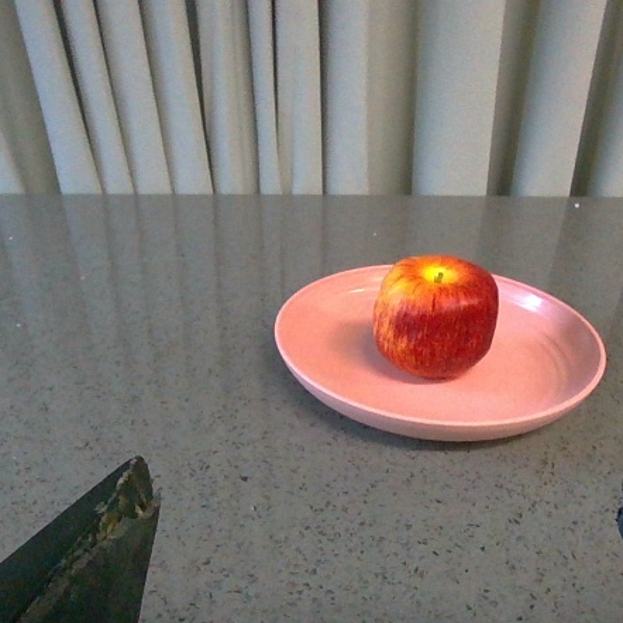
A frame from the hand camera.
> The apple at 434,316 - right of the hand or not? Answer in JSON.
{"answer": true}
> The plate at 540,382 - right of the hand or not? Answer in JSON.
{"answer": true}
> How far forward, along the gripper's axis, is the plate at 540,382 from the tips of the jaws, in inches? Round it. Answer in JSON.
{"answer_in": 8}
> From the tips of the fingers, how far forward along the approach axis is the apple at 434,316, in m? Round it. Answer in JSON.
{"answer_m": 0.19}
